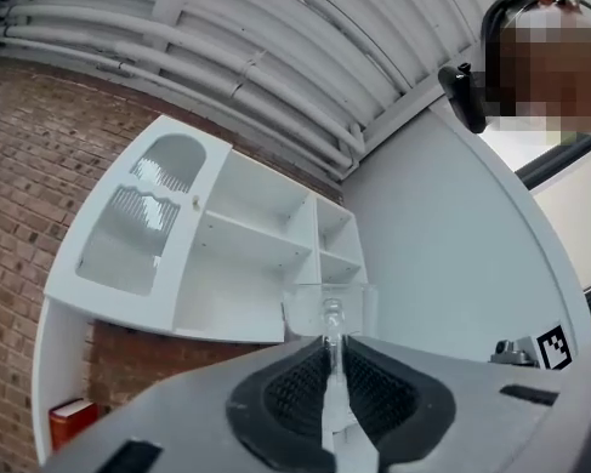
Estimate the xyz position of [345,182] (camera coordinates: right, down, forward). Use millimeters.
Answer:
(483, -546, 1744)

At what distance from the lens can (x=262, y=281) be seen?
778mm

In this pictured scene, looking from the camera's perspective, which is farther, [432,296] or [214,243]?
[432,296]

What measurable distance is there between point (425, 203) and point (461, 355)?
87.2 centimetres

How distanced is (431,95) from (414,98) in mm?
147

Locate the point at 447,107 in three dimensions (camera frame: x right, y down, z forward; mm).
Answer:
(1086, -1017, 935)

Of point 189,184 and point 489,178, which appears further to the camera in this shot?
point 489,178

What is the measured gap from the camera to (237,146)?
1.22 metres

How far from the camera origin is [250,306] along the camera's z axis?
2.298 feet

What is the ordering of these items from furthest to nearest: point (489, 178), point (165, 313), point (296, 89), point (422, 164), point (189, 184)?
point (296, 89) > point (422, 164) > point (489, 178) > point (189, 184) > point (165, 313)

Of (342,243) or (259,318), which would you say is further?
(342,243)

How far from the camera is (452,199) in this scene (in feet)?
2.60

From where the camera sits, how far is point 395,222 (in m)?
1.10

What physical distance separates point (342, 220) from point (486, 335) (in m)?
0.93

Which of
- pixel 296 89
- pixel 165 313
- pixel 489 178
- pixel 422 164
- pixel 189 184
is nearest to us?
pixel 165 313

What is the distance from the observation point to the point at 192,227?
1.517 feet

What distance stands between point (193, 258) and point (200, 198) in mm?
269

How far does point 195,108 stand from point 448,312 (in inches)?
78.36

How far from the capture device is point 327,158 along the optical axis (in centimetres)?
140.6

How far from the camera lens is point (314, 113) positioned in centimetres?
110.2

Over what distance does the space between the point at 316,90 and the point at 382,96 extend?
58.1 cm

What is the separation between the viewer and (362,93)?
4.227 ft

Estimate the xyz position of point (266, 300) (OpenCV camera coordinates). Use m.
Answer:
(-0.127, 0.265, 0.747)
